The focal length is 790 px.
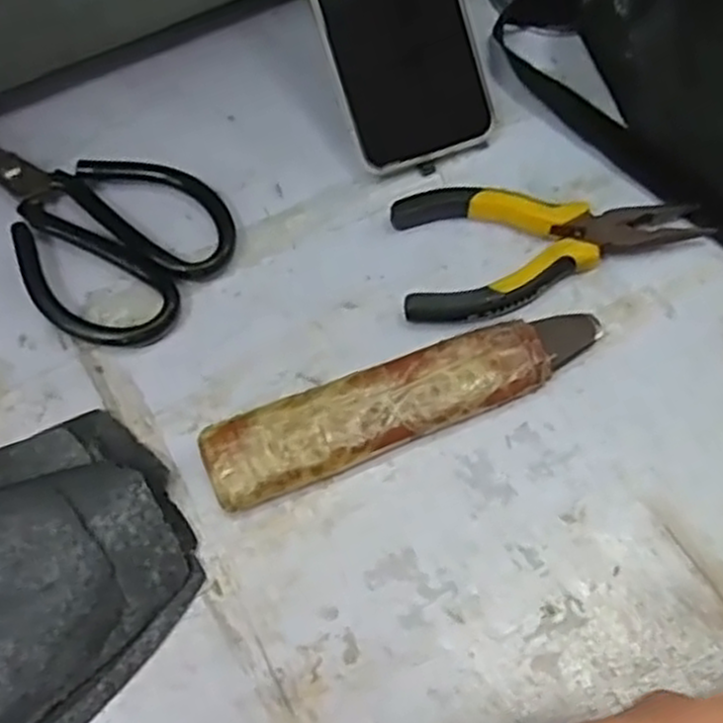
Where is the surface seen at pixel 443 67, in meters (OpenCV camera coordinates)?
(0.043, -0.151, 0.418)

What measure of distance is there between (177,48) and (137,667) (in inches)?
13.24

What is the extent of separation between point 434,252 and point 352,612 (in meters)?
0.182

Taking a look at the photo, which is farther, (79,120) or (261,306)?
(79,120)

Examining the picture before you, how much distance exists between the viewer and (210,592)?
1.098ft

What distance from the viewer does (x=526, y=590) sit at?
33.0cm

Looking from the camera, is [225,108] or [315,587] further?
[225,108]

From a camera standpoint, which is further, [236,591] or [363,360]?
[363,360]

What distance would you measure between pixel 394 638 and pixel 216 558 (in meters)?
0.084

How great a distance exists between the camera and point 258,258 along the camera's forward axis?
407 mm

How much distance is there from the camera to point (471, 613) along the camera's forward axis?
327 mm

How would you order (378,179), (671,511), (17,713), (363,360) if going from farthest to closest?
(378,179)
(363,360)
(671,511)
(17,713)

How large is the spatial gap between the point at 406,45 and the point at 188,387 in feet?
0.674

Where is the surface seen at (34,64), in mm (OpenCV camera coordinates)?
(-165, -149, 422)

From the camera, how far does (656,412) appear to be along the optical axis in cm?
36.2

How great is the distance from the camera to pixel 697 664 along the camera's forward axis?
31.3 cm

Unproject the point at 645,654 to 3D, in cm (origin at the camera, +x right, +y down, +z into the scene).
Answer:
(11.8, 12.2, 31.5)

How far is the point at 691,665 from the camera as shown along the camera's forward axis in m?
0.313

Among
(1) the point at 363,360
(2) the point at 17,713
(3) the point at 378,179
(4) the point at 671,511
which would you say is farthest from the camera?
(3) the point at 378,179

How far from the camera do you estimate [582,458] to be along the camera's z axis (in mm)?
353

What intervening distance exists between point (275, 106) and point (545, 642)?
30.9 centimetres

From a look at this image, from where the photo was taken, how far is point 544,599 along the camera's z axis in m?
0.328

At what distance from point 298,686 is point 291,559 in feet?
0.173
